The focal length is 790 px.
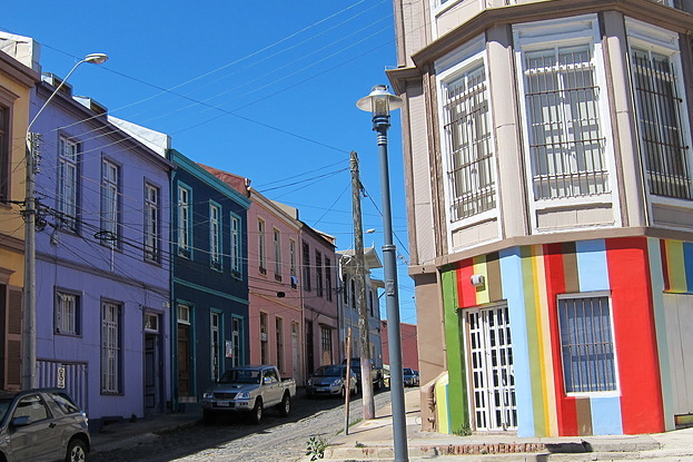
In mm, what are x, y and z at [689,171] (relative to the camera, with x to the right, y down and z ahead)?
(6327, -1087, 14701)

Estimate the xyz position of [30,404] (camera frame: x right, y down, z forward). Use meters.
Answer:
(-5.14, 2.82, 12.84)

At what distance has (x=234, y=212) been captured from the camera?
1245 inches

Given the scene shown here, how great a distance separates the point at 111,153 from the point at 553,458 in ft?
53.3

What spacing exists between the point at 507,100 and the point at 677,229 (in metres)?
3.76

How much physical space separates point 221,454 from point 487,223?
7029 mm

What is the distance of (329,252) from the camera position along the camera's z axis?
44.8 meters

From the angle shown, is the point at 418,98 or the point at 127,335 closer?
the point at 418,98

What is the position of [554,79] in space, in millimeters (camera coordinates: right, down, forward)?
(3715, -2699, 14274)

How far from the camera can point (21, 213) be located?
15830 mm

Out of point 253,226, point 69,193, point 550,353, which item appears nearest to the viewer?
point 550,353

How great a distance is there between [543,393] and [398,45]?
312 inches

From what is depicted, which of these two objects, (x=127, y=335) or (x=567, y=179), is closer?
(x=567, y=179)

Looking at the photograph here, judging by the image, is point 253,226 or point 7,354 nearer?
point 7,354

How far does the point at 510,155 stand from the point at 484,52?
2.04m

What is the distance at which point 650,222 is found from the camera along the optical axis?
13.6 meters

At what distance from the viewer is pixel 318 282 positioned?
4156 cm

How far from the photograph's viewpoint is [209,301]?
94.8ft

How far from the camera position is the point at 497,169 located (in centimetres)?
1406

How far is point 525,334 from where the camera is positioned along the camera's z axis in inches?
526

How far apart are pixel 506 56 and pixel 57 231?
40.0 feet

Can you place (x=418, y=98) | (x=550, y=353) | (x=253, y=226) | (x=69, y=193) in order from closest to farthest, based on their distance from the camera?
(x=550, y=353) → (x=418, y=98) → (x=69, y=193) → (x=253, y=226)

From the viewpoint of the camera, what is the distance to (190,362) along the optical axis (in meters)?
26.9
